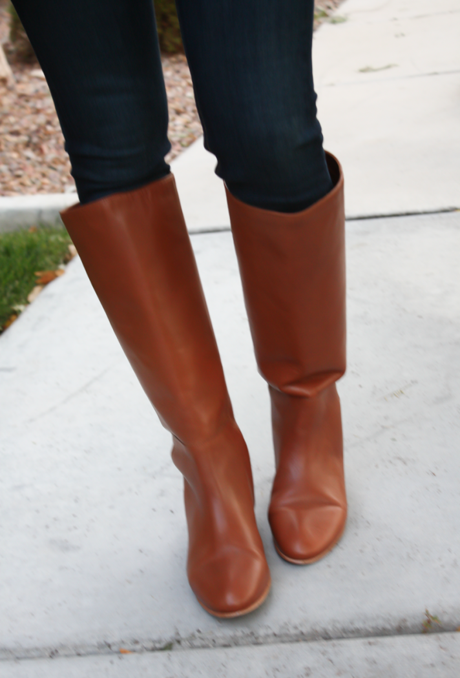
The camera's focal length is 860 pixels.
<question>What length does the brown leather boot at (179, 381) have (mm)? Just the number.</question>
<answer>450</answer>
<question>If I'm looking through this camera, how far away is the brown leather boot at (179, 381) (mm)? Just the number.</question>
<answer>890</answer>
